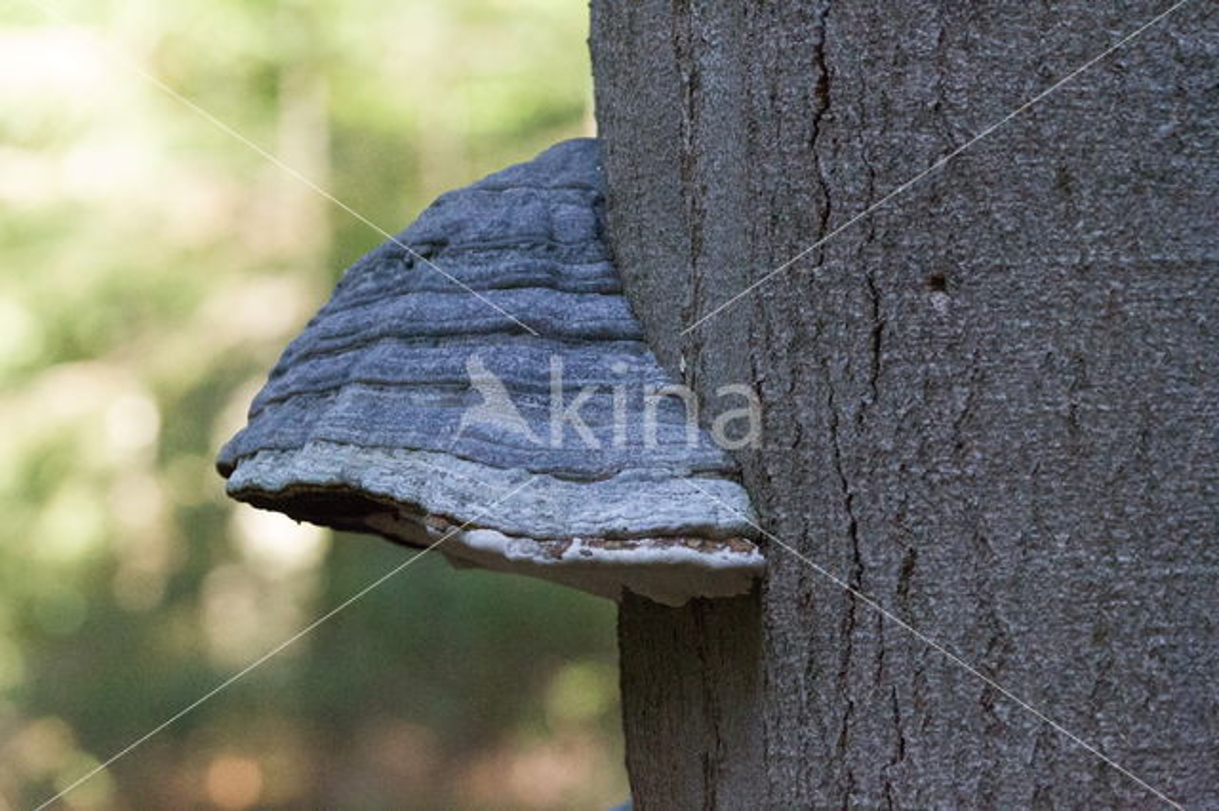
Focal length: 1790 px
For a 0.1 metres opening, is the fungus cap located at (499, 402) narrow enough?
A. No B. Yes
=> A
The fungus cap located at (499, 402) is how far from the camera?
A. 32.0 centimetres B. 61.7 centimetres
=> B
